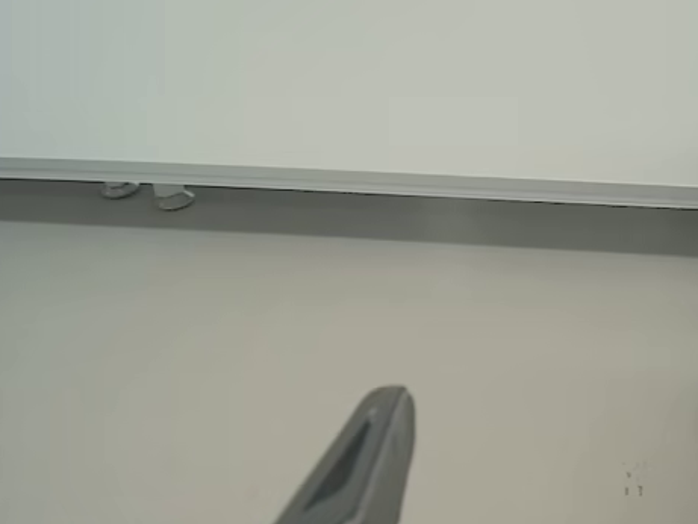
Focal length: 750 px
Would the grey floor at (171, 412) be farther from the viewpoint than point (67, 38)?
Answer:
no
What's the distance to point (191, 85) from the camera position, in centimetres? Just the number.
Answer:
65.1
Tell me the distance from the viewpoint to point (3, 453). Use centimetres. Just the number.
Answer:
56.3
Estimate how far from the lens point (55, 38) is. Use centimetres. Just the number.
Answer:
66.3
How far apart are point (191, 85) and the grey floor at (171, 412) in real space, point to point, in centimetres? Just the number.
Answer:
26.0
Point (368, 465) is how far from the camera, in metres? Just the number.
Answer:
0.093
